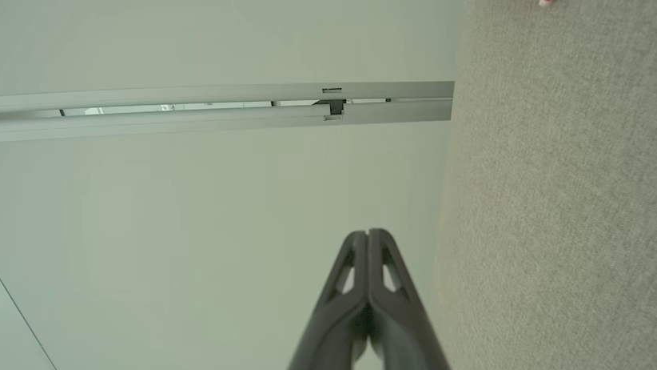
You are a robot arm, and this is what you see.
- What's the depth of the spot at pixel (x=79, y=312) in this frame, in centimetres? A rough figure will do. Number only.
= 82
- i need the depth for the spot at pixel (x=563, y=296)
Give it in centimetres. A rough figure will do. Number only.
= 21
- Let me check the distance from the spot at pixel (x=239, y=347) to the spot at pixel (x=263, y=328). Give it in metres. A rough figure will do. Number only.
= 0.08
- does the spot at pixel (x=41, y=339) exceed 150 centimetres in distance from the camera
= no
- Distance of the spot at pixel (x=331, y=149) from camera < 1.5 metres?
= yes
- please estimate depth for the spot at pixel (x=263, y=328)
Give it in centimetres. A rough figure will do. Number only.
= 86
